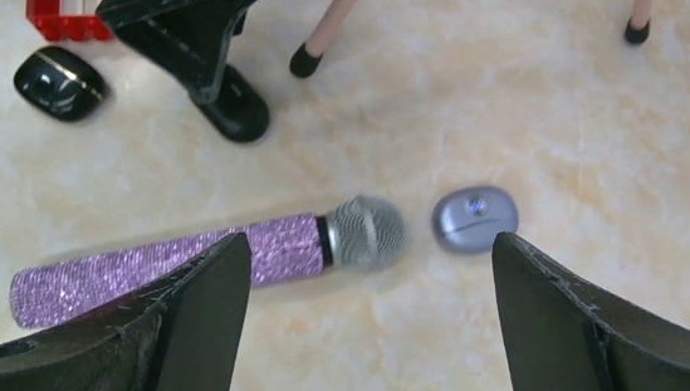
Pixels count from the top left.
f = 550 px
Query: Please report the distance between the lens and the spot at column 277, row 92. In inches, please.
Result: It's roughly 16 inches from the lens.
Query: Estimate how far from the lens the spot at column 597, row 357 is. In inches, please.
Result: The depth is 3 inches.
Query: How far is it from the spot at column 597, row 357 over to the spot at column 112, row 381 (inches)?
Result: Roughly 3 inches.
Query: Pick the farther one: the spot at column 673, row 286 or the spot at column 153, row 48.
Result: The spot at column 673, row 286 lies farther out.
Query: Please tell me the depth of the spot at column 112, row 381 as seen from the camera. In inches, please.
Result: 3 inches, roughly.
